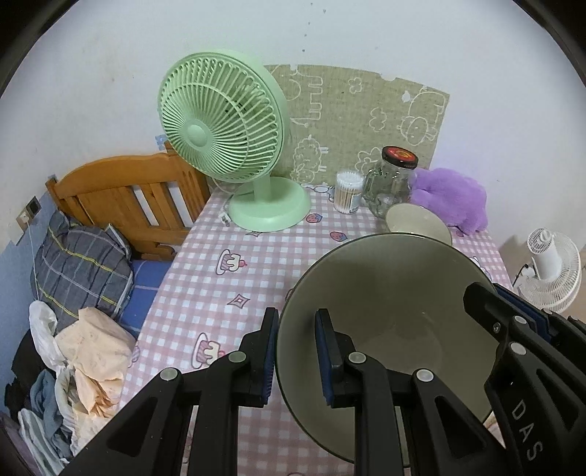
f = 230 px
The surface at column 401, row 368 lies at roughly 0.14 meters from the camera.
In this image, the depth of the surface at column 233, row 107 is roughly 0.20 meters.
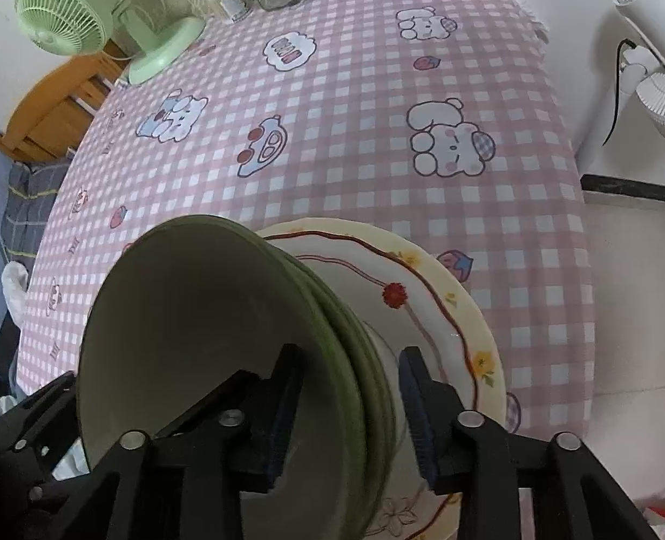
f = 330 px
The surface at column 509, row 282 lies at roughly 0.18 meters from the camera.
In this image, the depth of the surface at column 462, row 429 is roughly 0.07 meters.
